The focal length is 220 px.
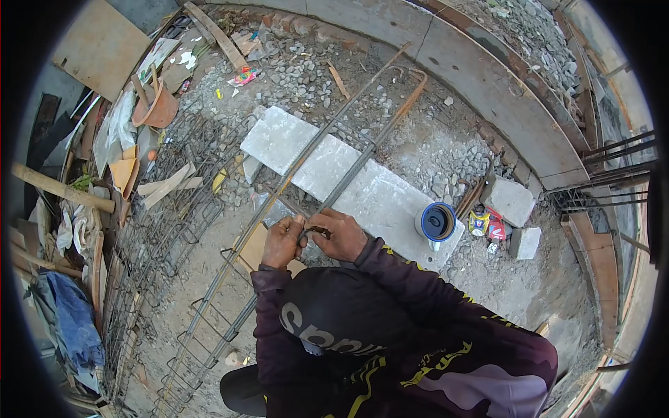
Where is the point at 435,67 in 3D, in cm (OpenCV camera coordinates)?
(33.5, -50.2, 54.4)

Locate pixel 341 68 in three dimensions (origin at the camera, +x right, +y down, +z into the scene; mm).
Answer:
(16, -550, 674)

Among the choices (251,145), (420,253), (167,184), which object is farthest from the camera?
(167,184)

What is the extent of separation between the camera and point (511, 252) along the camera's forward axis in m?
0.613

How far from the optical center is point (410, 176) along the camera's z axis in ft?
2.158

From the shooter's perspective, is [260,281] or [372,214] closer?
[260,281]

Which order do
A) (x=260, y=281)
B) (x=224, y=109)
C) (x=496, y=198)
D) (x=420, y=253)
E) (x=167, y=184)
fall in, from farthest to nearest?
(x=224, y=109) → (x=167, y=184) → (x=496, y=198) → (x=420, y=253) → (x=260, y=281)

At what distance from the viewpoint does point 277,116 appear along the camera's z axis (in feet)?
1.658

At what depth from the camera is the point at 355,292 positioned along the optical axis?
307mm

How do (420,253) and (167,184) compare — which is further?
(167,184)

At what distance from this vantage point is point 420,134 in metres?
0.649

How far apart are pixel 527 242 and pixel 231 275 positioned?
1.090 meters

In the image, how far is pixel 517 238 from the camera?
57.4 cm

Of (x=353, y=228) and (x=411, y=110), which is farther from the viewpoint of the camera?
(x=411, y=110)

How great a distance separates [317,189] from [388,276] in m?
0.249

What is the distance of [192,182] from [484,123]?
43.70 inches

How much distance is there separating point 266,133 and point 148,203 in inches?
24.87

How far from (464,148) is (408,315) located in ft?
1.936

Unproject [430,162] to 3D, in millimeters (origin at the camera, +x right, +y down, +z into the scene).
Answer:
(308, -172, 651)

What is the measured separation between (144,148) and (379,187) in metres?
1.072

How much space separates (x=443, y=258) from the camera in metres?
0.451

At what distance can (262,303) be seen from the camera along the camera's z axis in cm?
33.6

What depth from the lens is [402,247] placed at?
0.462 metres
